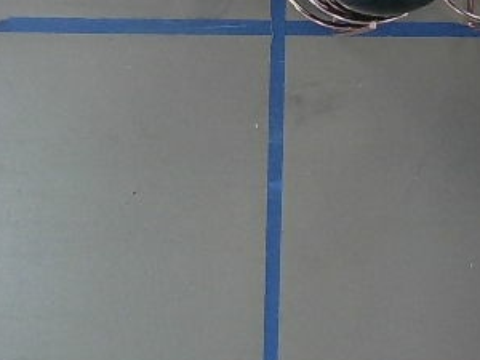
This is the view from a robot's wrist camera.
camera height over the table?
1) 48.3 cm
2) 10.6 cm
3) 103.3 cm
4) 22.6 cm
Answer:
1) 48.3 cm
